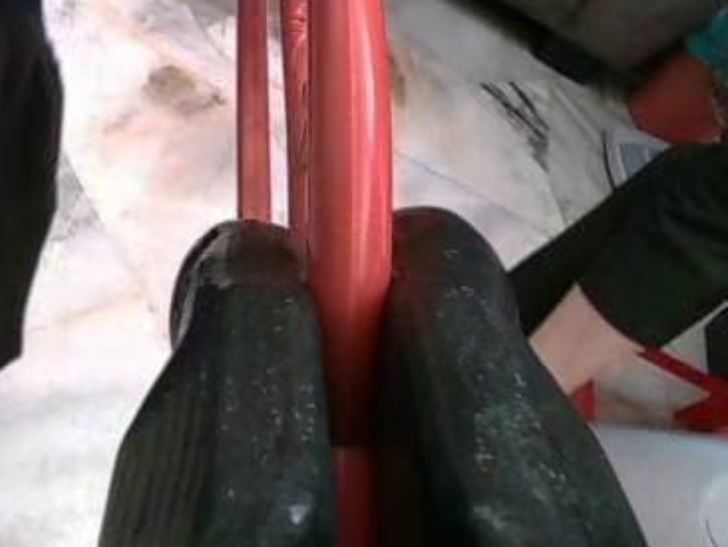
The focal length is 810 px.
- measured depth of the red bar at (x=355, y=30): 8 cm.
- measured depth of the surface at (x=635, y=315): 83 cm.
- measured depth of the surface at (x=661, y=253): 81 cm.
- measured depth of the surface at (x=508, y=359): 7 cm.
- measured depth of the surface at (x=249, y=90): 14 cm.
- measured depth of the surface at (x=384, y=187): 8 cm.
